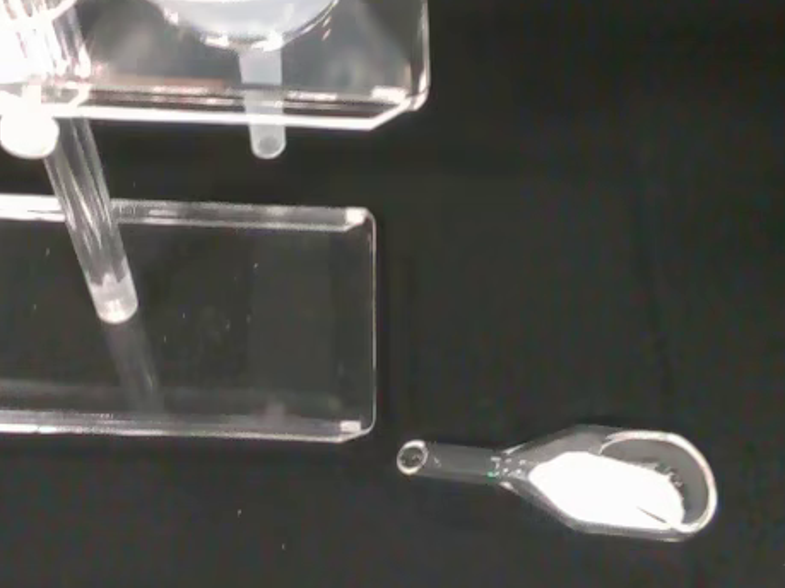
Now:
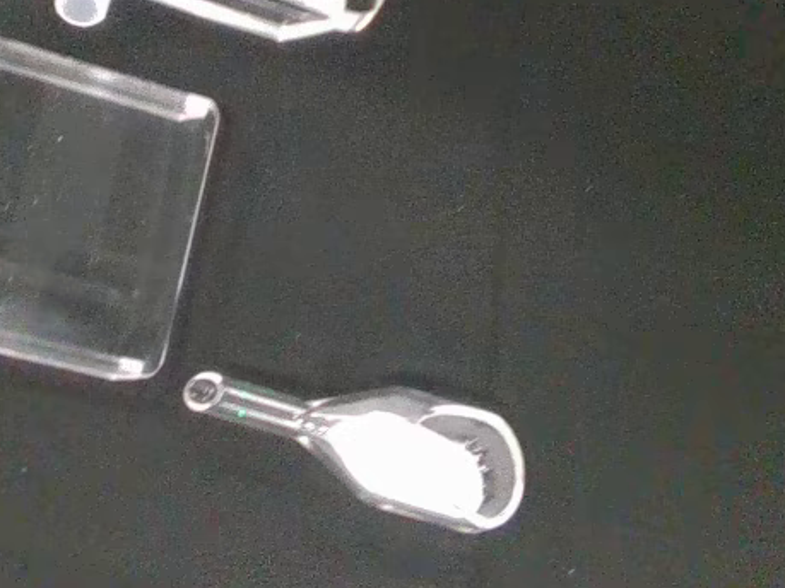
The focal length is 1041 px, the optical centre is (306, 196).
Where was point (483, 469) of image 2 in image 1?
[676, 484]
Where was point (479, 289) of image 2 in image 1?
[639, 331]
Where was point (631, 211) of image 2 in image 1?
[768, 240]
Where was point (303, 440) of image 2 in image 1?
[507, 484]
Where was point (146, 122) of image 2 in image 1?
[318, 238]
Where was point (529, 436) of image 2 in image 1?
[711, 449]
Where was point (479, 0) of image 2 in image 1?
[585, 90]
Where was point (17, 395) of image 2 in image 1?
[264, 476]
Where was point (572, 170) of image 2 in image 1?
[703, 214]
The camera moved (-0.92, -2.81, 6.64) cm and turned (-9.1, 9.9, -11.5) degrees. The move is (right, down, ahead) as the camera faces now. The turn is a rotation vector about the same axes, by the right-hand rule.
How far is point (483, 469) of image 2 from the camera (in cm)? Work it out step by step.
Same point in image 1: (676, 484)
Lens distortion: small
With the camera's turn undone = (676, 484) rotated by (9.1, -9.9, 11.5) degrees = (432, 350)
Disparity in y = 350 - 469 = -119 px
Pixels from centre = 350 - 196 = 154 px
Depth = (focal length × move down - pixels from centre × move ahead) / disparity = (1041 × (-2.81) - 154 × 6.64) / (-119) = (-2925.21 - 1022.56) / (-119) = -3947.77 / (-119) = 33.2 cm
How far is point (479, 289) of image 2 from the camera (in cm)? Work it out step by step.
Same point in image 1: (639, 331)
Lens distortion: small
With the camera's turn undone = (639, 331) rotated by (9.1, -9.9, 11.5) degrees = (432, 207)
Disparity in y = 207 - 289 = -82 px
Pixels from centre = 207 - 196 = 11 px
Depth = (focal length × move down - pixels from centre × move ahead) / disparity = (1041 × (-2.81) - 11 × 6.64) / (-82) = (-2925.21 - 73.04) / (-82) = -2998.25 / (-82) = 36.6 cm
